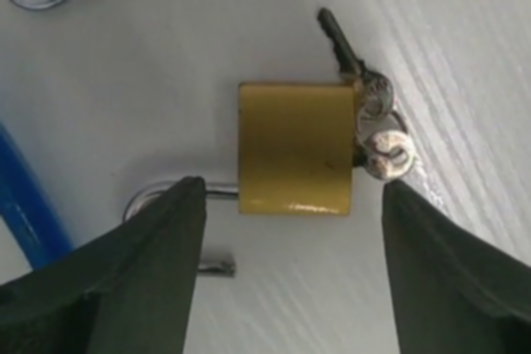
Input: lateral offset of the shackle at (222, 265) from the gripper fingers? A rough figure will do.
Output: Left by 2 cm
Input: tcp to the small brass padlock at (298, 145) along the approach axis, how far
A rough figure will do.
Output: 1 cm
